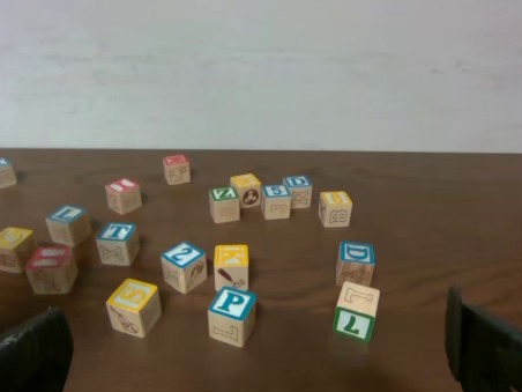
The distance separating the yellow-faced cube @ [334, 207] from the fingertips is 346 mm.
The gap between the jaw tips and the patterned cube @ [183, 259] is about 248 mm.
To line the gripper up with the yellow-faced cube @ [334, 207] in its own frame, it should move 88 mm right and 107 mm down.
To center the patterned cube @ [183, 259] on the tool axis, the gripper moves 66 mm left and 111 mm down.
